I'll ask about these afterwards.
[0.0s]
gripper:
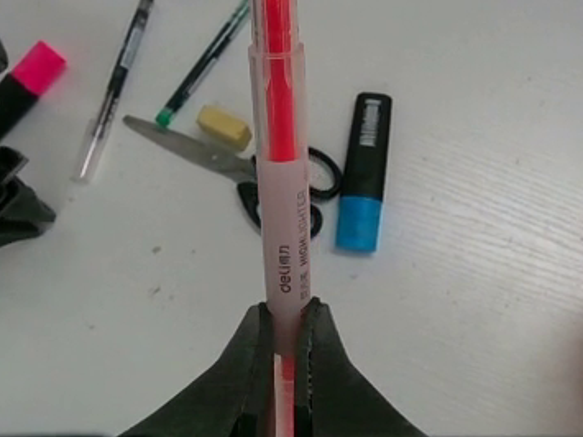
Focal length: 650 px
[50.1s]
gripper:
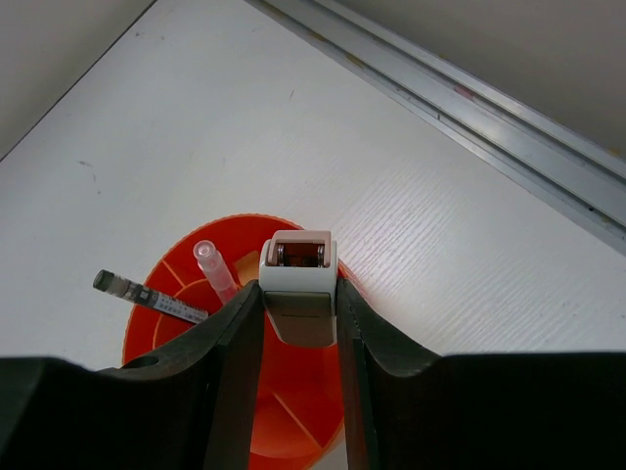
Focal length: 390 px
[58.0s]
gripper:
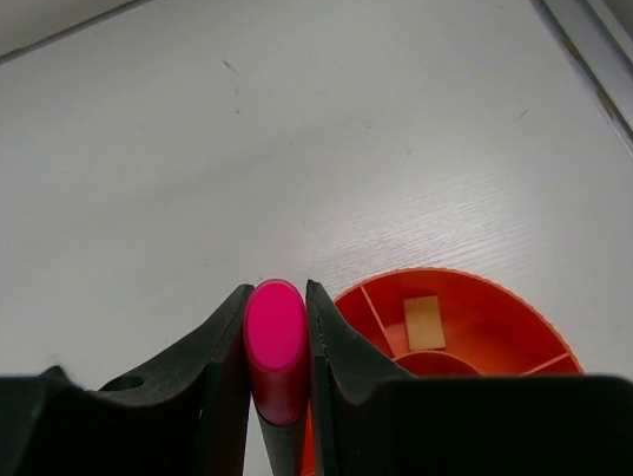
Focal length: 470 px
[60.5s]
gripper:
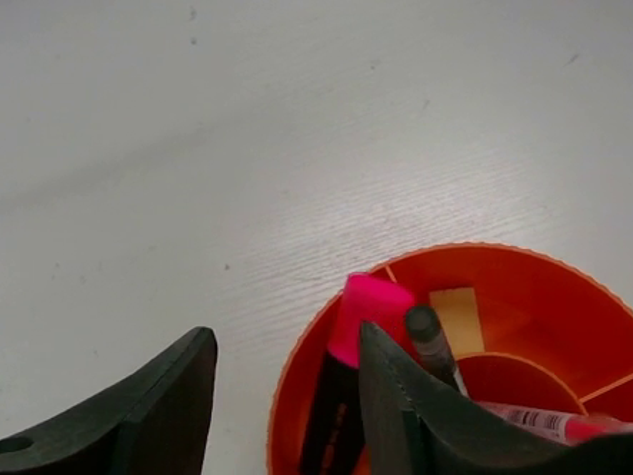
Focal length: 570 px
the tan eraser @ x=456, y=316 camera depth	25.8 cm
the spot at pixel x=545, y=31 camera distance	34.9 cm
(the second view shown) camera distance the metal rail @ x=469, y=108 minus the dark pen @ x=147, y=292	14.3 cm
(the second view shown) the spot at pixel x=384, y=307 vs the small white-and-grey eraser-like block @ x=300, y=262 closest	The small white-and-grey eraser-like block @ x=300, y=262
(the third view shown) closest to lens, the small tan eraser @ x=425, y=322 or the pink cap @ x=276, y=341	The pink cap
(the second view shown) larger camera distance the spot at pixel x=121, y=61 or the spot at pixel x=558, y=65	The spot at pixel x=121, y=61
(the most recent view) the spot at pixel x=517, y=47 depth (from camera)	34.7 cm
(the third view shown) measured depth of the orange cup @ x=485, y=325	29.4 cm
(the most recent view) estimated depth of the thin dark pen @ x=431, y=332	14.7 cm
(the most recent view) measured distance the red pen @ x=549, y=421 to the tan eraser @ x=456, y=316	8.8 cm
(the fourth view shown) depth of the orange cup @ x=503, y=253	21.4 cm
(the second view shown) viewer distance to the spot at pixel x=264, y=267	13.9 cm
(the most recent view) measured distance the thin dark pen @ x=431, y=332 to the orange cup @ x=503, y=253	8.1 cm
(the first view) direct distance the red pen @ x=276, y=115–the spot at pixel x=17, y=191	28.1 cm
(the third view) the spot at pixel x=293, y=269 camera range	35.5 cm
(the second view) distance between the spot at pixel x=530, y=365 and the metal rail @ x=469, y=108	33.9 cm
